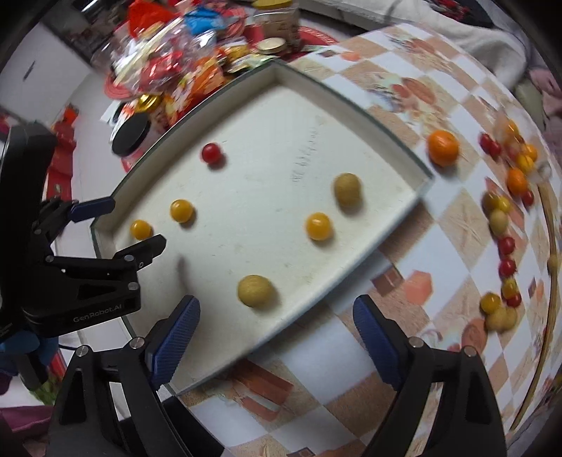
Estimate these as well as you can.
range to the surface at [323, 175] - 18.6 centimeters
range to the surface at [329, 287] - 16.2 centimeters
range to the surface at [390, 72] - 19.4 centimeters
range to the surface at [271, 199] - 19.0 centimeters
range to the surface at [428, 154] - 17.4 centimeters
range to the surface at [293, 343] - 17.5 centimeters
